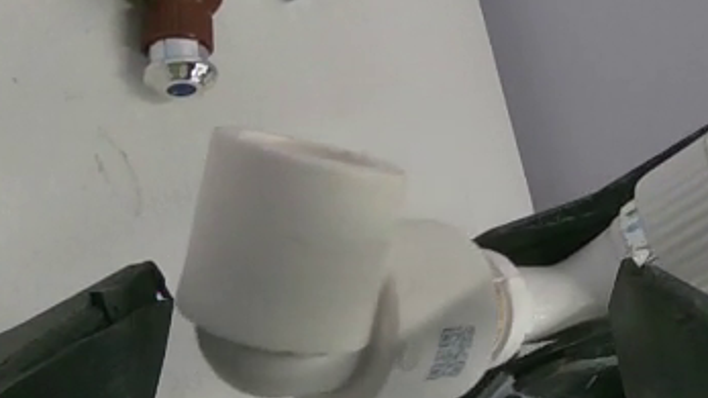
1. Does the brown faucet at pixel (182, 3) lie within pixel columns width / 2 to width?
No.
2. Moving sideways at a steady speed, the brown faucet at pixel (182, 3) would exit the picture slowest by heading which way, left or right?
Right.
